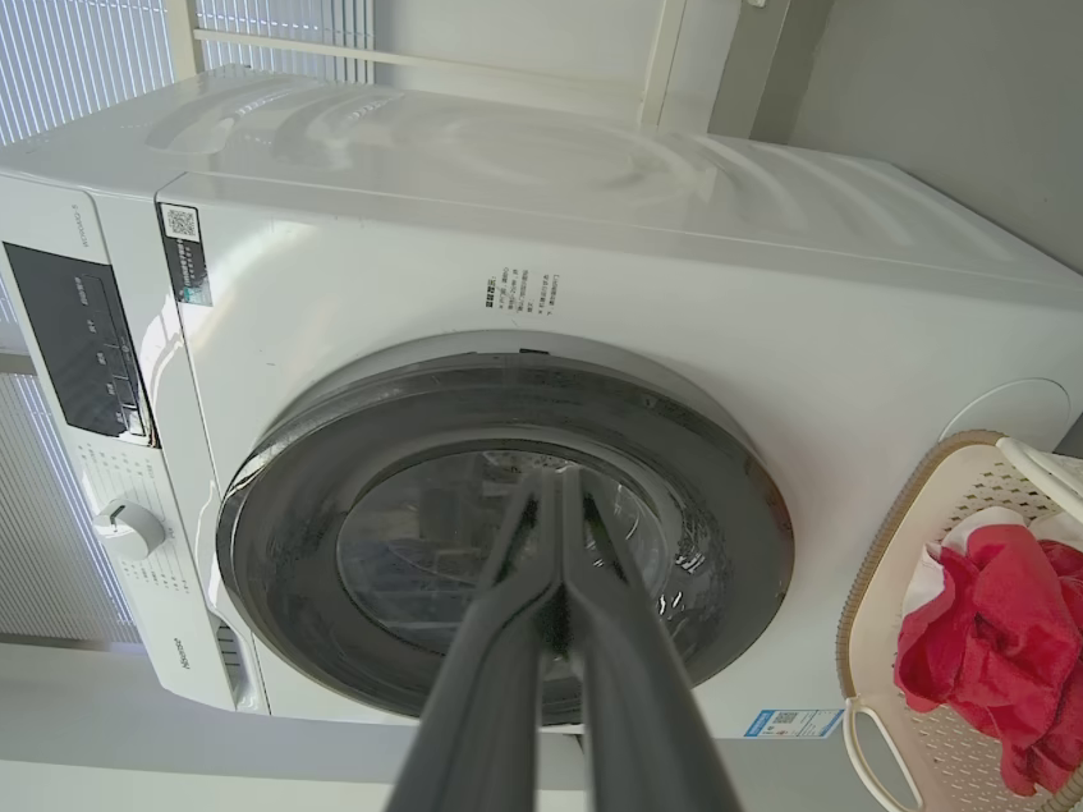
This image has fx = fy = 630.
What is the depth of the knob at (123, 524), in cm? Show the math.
Physical span: about 5.1 cm
Endpoints: (107, 505), (147, 554)
Span in pixels = sqrt((147 - 107)^2 + (554 - 505)^2) = 63 px
Depth = focal length * physical span / span in pixels = 630 * 5.1 / 63 = 51.0 cm
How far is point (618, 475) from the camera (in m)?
0.477
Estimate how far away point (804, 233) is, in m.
0.477
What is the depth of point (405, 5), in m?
1.123
